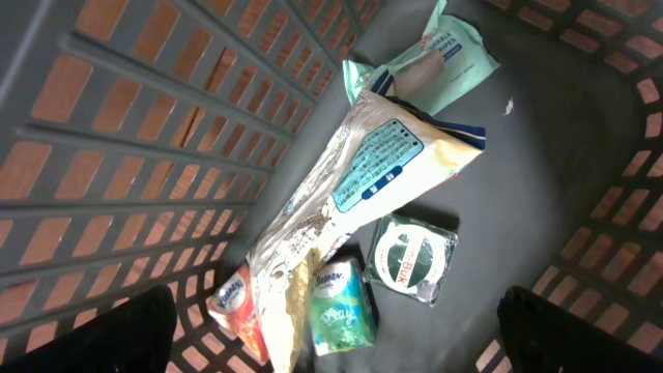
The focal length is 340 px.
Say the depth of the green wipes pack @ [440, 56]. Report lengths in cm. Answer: Approximately 27.8 centimeters.
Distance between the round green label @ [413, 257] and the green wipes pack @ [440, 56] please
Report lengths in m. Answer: Approximately 0.167 meters.
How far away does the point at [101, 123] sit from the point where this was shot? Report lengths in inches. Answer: Approximately 5.4 inches.
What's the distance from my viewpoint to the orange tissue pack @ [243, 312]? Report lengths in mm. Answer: Approximately 293 millimeters.
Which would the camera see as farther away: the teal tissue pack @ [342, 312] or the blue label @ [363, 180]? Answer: The teal tissue pack.
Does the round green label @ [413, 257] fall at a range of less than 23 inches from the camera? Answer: Yes.
